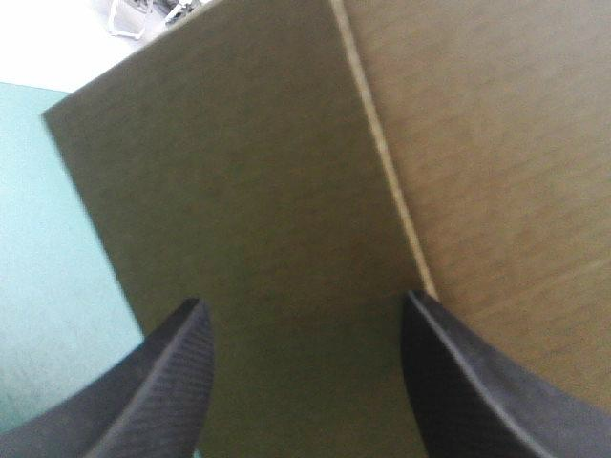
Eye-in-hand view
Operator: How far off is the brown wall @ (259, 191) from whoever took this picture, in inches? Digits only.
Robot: 4.7
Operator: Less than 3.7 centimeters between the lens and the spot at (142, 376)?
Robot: no
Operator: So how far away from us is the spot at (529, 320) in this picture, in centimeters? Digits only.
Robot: 12.2
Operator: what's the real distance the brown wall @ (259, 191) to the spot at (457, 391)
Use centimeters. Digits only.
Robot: 6.4
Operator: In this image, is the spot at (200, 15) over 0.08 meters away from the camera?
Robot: yes
